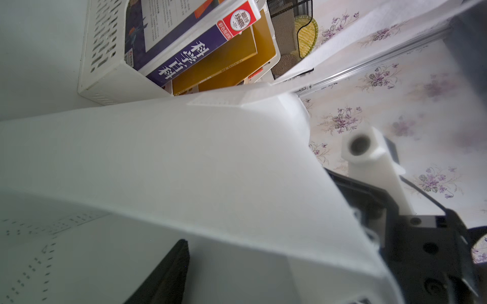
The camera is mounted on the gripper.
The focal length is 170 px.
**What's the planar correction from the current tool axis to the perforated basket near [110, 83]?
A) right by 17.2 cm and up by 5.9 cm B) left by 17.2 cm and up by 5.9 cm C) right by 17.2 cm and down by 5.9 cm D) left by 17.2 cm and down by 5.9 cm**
B)

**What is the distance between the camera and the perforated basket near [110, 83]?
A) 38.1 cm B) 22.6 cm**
B)

